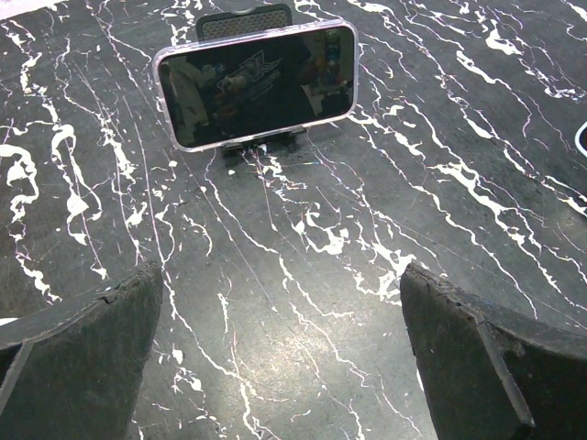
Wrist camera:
Which is at less depth: the surface at (405, 422) or the surface at (473, 223)?
Answer:
surface at (405, 422)
What depth would a depth sensor at the camera report for the surface at (586, 85)? Answer in centimetres. Just the number.
Answer:
39.9
Quick one: depth of the surface at (73, 23)? Answer in centimetres. Just the number.
Answer:
40.2
